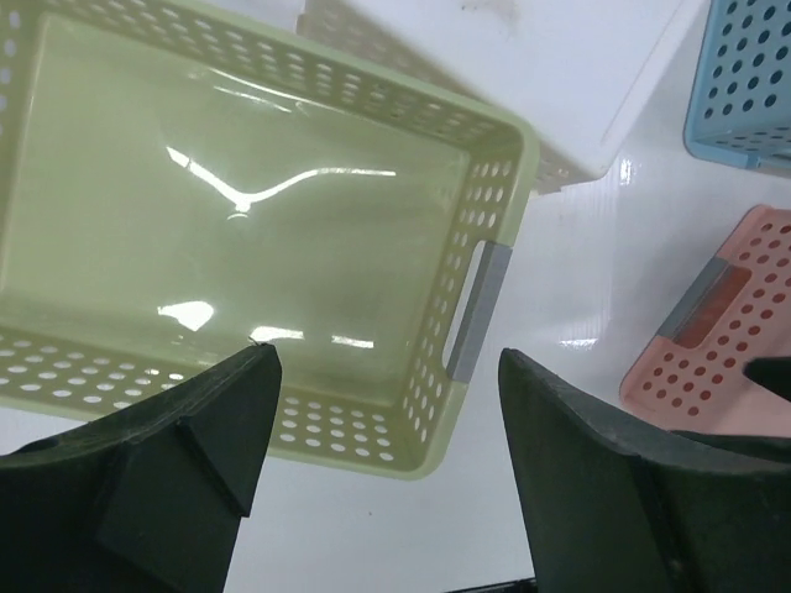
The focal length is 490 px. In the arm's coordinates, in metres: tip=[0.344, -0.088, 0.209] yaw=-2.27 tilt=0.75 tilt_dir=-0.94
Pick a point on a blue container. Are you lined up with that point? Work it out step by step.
Blue container: pixel (737, 126)
Going straight down, the gripper lands at: (337, 277)
Offset right in the picture: about 0.275 m
Offset up in the picture: about 0.106 m
Picture right, in the arm's axes = (cos(yaw), sin(yaw)) = (cos(-2.27), sin(-2.27)) = (-0.644, -0.765)
Picture up, in the arm's axes = (-sin(yaw), cos(yaw)) = (0.765, -0.644)
Move = offset right * picture right + offset up * picture up = 0.275 * (-0.644, -0.765) + 0.106 * (0.765, -0.644) = (-0.096, -0.279) m
New position = tip + move = (0.344, -0.088) + (-0.096, -0.279) = (0.248, -0.367) m
Distance to move = sqrt((-0.096)^2 + (-0.279)^2) = 0.295 m
Lined up (within 0.02 m)? 0.295 >= 0.02, so no
